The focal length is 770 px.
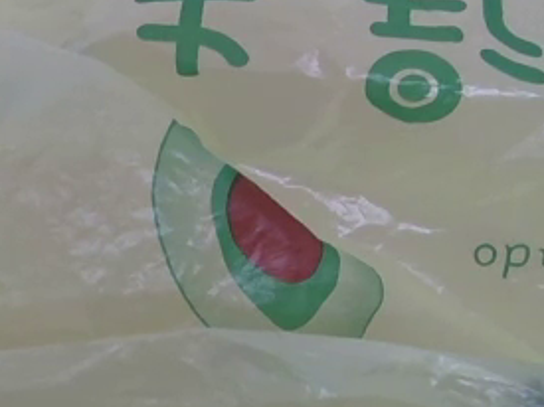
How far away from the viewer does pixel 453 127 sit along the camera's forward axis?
0.116 m

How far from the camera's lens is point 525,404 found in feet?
0.292

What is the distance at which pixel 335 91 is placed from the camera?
0.383 feet

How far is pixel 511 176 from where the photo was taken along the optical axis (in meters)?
0.117

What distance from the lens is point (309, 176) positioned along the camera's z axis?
0.118 meters

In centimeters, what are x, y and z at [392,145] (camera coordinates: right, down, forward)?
(1.7, -0.9, 11.7)

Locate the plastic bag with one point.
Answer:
[295,81]

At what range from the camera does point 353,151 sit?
117 millimetres

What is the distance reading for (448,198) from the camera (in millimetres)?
117

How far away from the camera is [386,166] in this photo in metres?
0.117
